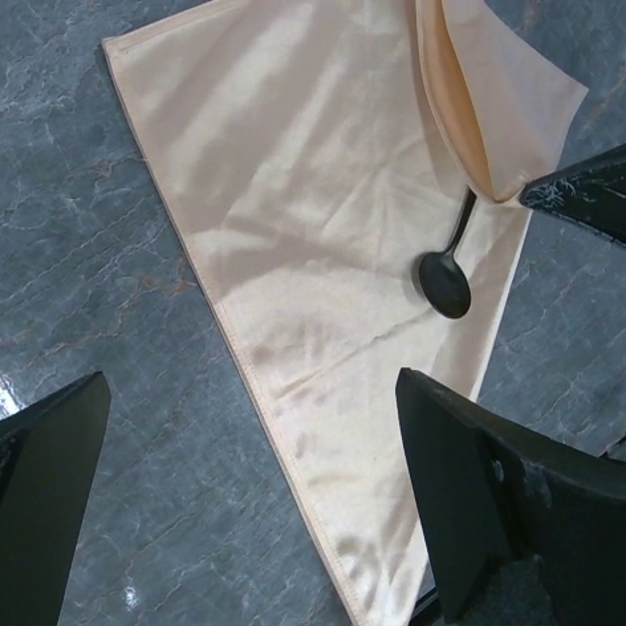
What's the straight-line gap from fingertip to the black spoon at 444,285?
Approx. 27.0 centimetres.

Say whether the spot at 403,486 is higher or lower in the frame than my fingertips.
Lower.

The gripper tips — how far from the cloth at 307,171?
Approx. 24.2 centimetres.

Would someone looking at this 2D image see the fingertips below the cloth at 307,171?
Yes.

